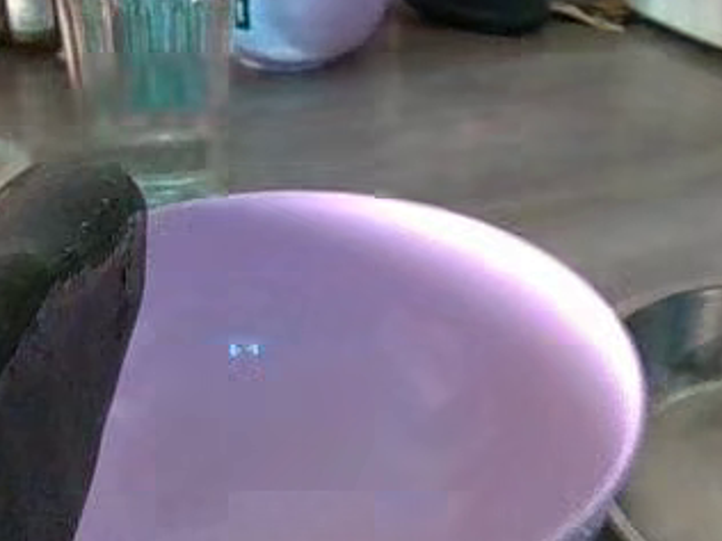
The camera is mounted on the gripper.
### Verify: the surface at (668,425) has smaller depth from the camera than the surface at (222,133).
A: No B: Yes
B

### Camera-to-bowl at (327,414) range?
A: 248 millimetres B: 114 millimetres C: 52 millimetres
A

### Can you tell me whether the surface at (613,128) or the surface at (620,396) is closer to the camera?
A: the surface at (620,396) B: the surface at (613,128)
A

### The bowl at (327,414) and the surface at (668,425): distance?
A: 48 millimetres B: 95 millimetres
B

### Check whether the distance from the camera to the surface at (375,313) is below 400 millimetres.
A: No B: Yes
B

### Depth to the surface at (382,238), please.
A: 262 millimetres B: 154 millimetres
A

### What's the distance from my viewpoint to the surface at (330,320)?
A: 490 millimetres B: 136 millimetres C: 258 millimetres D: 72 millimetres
C

